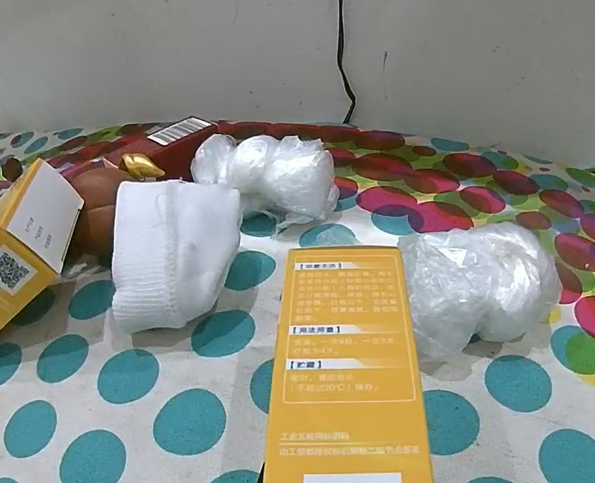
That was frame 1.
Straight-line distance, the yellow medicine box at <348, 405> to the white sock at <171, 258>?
9.0 centimetres
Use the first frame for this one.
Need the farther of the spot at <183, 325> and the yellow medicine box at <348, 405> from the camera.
The spot at <183, 325>
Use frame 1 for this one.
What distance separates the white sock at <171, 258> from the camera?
15.3 centimetres
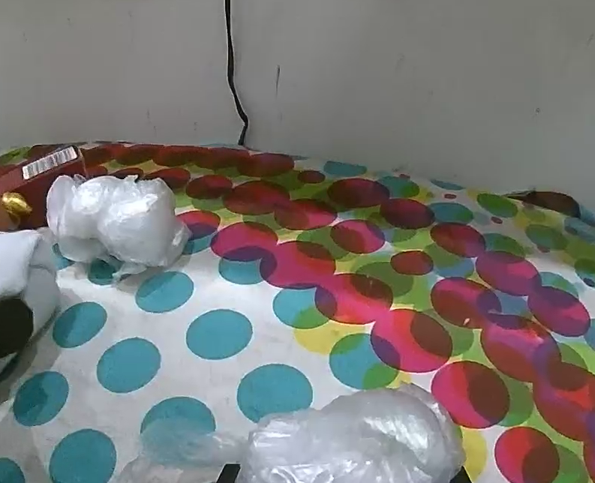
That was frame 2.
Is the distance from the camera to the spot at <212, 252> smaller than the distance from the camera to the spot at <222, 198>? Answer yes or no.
Yes
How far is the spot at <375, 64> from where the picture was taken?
24.3 centimetres
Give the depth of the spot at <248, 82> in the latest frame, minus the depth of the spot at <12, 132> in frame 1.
-13.8 centimetres
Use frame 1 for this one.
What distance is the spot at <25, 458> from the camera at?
12.9 centimetres
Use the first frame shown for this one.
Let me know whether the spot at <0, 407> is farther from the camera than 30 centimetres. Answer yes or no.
No
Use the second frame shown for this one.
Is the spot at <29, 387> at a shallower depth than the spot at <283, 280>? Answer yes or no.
Yes
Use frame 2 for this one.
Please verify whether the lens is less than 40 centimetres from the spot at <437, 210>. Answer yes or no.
Yes
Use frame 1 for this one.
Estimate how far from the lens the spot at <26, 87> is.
37.3 centimetres
